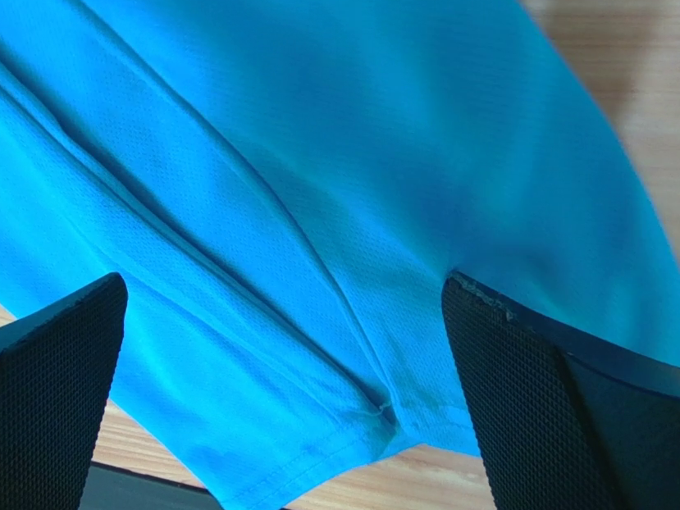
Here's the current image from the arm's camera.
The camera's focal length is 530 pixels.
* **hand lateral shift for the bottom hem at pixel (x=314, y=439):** 0.011 meters to the right.
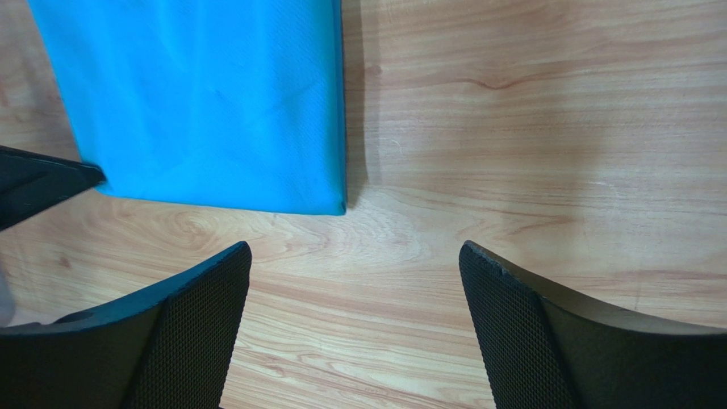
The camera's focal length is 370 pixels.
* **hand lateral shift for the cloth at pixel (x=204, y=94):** 0.085 meters to the left.
